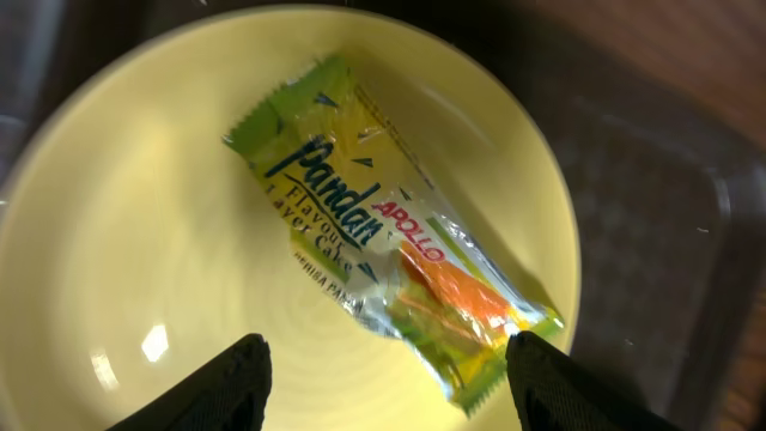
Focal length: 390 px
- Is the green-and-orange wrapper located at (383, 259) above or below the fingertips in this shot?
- above
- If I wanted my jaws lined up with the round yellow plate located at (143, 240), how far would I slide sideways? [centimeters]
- left 8 centimetres
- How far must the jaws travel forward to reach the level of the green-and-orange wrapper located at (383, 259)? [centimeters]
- about 4 centimetres
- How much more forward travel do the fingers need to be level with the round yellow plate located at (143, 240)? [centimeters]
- about 4 centimetres
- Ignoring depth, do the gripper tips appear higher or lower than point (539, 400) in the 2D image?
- higher
